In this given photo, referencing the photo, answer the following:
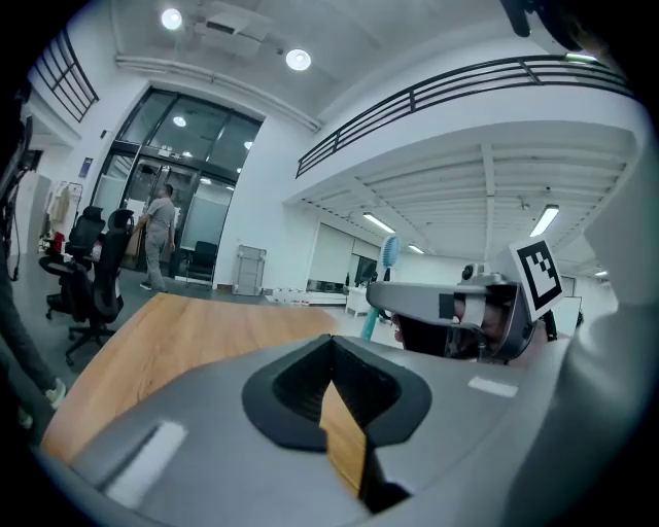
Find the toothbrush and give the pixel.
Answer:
(387, 255)

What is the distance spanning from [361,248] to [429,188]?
12.823 ft

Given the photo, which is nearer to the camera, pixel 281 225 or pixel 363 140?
pixel 363 140

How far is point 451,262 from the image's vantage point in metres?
5.047

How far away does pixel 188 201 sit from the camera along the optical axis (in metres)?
2.725

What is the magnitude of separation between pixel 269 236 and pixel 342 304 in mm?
3504

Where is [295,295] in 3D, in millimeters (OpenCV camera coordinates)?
(-900, 966, 4152)

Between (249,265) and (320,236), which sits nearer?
(249,265)

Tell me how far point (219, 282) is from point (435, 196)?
4686 millimetres

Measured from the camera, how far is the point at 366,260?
20.256ft

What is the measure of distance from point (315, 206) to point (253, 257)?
223.6cm

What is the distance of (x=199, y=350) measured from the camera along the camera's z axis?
0.345 metres

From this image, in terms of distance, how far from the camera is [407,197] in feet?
8.595

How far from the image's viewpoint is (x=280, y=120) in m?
3.380

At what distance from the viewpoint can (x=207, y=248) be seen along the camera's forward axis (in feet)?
9.923

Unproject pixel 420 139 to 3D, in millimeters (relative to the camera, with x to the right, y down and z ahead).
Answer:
(896, -1175, 1141)

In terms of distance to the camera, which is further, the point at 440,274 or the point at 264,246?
the point at 440,274

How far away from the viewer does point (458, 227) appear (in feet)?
9.928
